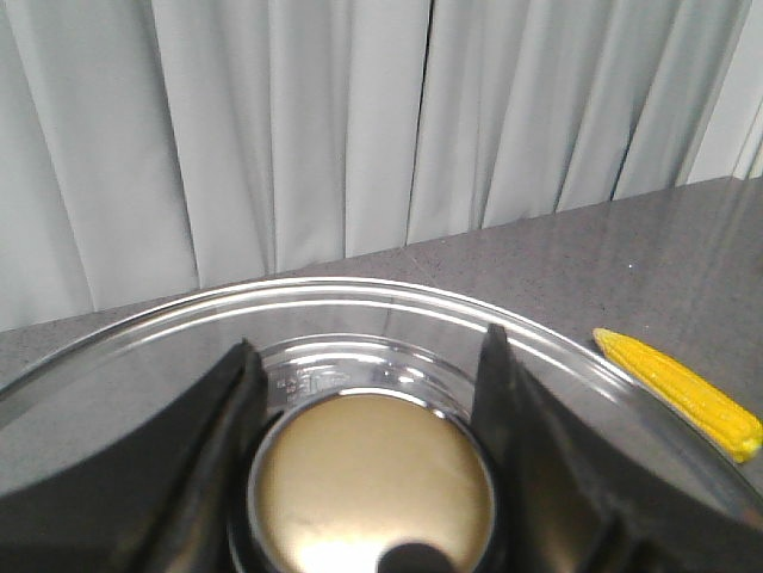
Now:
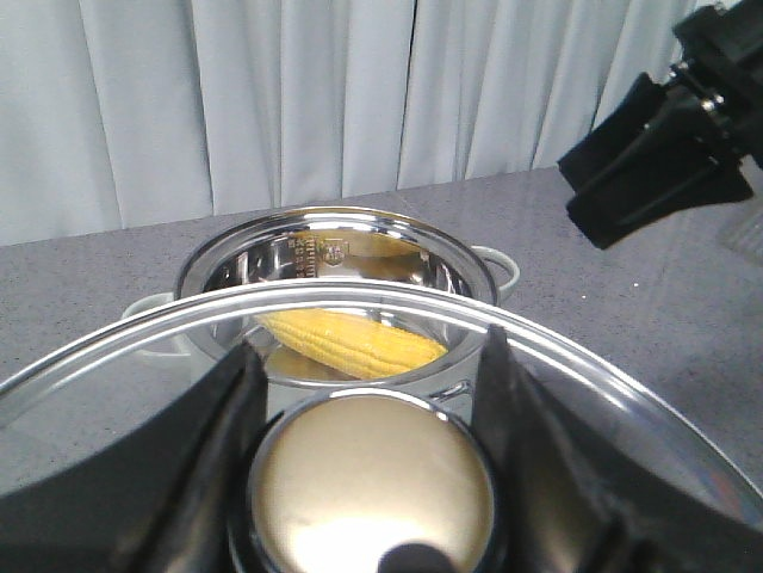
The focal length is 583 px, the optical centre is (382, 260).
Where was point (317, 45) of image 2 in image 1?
[313, 97]
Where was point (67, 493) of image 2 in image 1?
on the gripper
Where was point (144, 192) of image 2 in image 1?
[118, 271]
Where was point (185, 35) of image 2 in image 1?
[156, 97]
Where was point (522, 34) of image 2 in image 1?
[547, 68]
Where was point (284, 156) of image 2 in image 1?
[278, 219]
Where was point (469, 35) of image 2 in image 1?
[486, 73]
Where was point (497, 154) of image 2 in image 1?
[518, 197]
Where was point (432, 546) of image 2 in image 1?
moved
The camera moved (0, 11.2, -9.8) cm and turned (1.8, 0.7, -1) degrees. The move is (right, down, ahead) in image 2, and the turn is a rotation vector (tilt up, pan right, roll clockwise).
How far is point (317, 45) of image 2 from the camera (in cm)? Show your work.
Match in image 1: (313, 97)
Lens distortion: small
Without the rotation = (313, 97) rotated by (-1.8, -0.7, 1) degrees = (309, 115)
Parallax in y = 115 − 45 = 70 px
Pixels from centre = 115 − 260 = -145 px
Depth = (focal length × move down − pixels from centre × move ahead) / parallax = (583 × 11.2 − (-145) × (-9.8)) / 70 = (6529.6 − 1421) / 70 = 5108.6 / 70 = 73.0 cm
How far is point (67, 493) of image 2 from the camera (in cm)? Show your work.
Match in image 1: it moves with the camera, so can't triangulate
Estimated depth ≈ 6.8 cm
